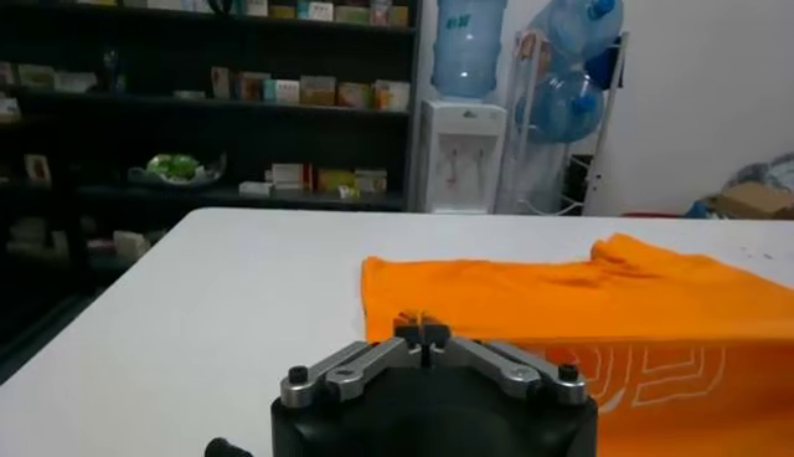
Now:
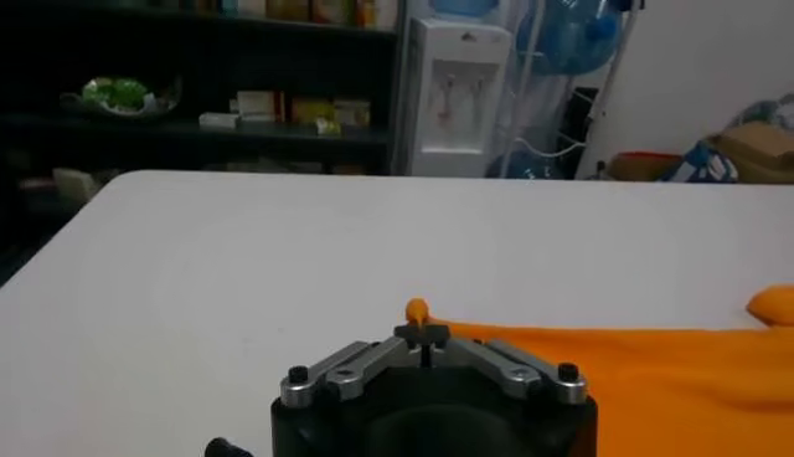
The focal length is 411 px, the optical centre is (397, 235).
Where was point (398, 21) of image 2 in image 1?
[410, 103]
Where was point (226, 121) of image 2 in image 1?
[262, 188]
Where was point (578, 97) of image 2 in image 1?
[575, 163]
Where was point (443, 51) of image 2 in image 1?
[447, 126]
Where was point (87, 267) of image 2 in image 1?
[178, 261]
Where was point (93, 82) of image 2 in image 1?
[156, 158]
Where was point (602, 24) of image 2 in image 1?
[583, 101]
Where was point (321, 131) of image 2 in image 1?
[343, 196]
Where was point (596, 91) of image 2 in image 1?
[590, 157]
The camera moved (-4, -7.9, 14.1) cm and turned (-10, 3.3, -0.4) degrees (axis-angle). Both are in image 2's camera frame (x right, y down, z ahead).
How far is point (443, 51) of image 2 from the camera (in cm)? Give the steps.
Match in image 1: (447, 126)
Lens distortion: small
With the camera's turn undone = (447, 126) rotated by (10, -3.3, 0.4) degrees = (427, 46)
Shift in x = 427 - 443 = -16 px
Pixels from centre = 427 - 397 = 30 px
Depth = (focal length × move right - pixels from centre × move ahead) / shift = (411 × (-4) - 30 × 14.1) / (-16) = (-1644 - 423) / (-16) = -2067 / (-16) = 129.2 cm
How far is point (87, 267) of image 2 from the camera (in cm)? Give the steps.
Match in image 1: (178, 261)
Lens distortion: small
With the camera's turn undone = (178, 261) rotated by (10, -3.3, 0.4) degrees = (146, 187)
Shift in y = 187 - 267 = -80 px
Pixels from centre = 187 - 235 = -48 px
Depth = (focal length × move down - pixels from centre × move ahead) / shift = (411 × (-7.9) - (-48) × 14.1) / (-80) = (-3246.9 - (-676.8)) / (-80) = -2570.1 / (-80) = 32.1 cm
